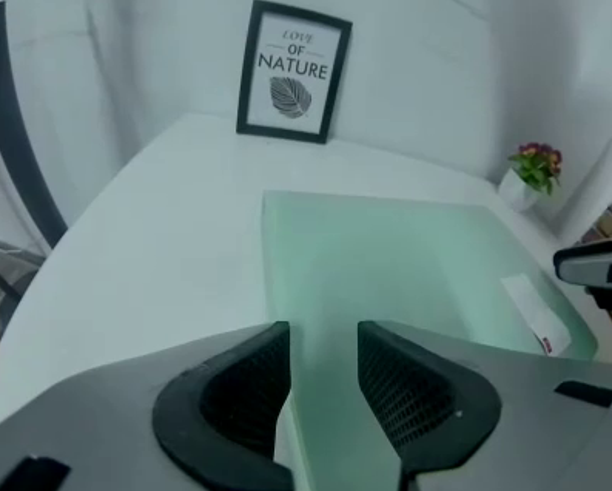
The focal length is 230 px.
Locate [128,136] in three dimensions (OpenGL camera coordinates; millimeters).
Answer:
(-368, 208, -384)

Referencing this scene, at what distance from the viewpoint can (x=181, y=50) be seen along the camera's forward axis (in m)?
0.28

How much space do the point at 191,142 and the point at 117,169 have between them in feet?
0.95

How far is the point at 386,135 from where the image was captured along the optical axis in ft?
1.30

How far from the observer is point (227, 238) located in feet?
0.72

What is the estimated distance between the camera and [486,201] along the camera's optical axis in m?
0.39

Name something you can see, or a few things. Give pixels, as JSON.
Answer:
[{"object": "coat stand", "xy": [2, 45]}]

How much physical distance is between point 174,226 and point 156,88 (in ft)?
1.02

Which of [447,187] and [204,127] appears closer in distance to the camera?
[204,127]

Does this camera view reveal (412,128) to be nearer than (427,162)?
Yes

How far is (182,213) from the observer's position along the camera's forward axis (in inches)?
8.85

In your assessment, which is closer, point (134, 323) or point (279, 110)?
point (134, 323)

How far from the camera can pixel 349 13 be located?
24.5 cm

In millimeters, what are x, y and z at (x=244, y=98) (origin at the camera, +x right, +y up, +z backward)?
(-98, 220, -306)

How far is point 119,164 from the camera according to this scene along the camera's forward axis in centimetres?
42.5

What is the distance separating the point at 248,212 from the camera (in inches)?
9.70

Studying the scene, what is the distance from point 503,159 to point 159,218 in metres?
0.68

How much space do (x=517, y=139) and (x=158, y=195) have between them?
2.293ft
